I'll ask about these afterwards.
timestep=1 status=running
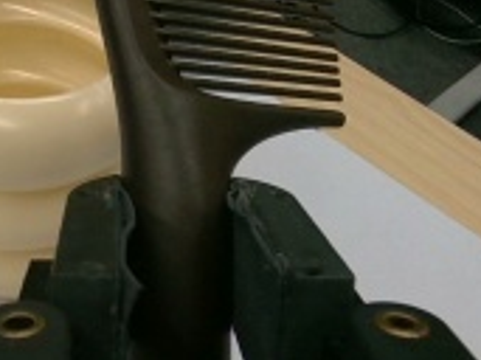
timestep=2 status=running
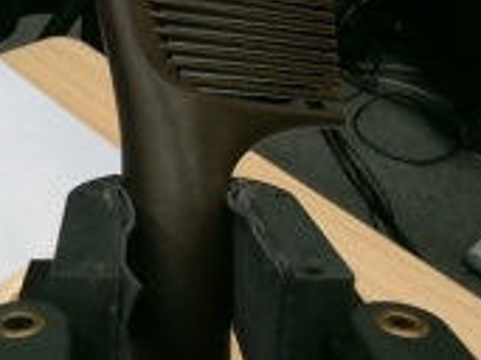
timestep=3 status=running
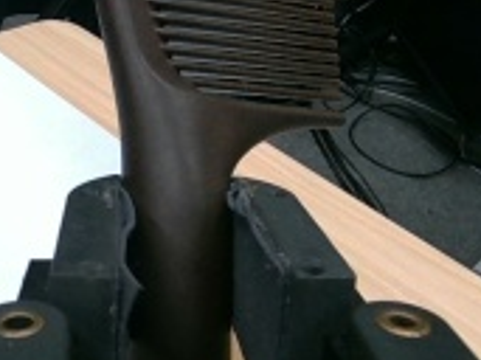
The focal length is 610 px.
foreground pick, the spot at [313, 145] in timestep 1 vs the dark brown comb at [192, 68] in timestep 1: The dark brown comb at [192, 68] in timestep 1
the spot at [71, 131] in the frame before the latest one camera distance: 41.7 centimetres
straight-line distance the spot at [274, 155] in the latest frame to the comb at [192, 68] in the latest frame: 30.8 centimetres
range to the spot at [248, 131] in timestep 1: 8.9 centimetres
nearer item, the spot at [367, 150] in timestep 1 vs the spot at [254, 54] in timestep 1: The spot at [254, 54] in timestep 1
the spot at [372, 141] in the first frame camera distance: 37.5 centimetres
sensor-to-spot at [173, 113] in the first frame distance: 8.4 centimetres
